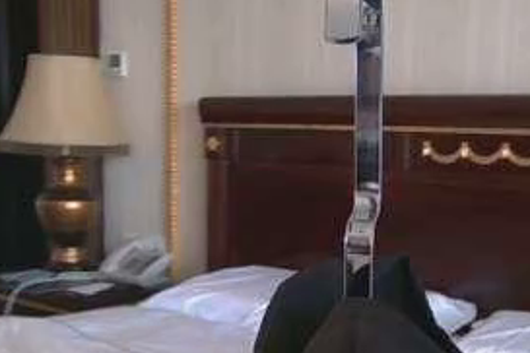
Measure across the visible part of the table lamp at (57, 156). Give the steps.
Actual size ≈ 58.4 cm
Opposite edges: (39, 221), (87, 57)
Apparent size = sqrt((87 - 39)^2 + (221 - 57)^2) = 171 px
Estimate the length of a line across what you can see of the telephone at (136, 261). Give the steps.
Actual size ≈ 21.7 cm
Opposite edges: (103, 261), (169, 261)
Apparent size = 169 - 103 = 66 px
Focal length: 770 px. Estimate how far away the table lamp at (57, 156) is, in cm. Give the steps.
Distance from the camera = focal length * actual size / apparent size = 770 * 58.4 / 171 = 263.0 cm
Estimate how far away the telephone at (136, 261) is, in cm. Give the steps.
Distance from the camera = focal length * actual size / apparent size = 770 * 21.7 / 66 = 253.2 cm
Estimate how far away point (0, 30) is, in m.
3.58
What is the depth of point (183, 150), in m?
2.65
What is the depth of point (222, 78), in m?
2.50
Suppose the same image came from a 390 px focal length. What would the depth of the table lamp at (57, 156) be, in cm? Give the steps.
Distance from the camera = focal length * actual size / apparent size = 390 * 58.4 / 171 = 133.2 cm
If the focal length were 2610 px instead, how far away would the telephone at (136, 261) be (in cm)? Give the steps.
Distance from the camera = focal length * actual size / apparent size = 2610 * 21.7 / 66 = 858.1 cm
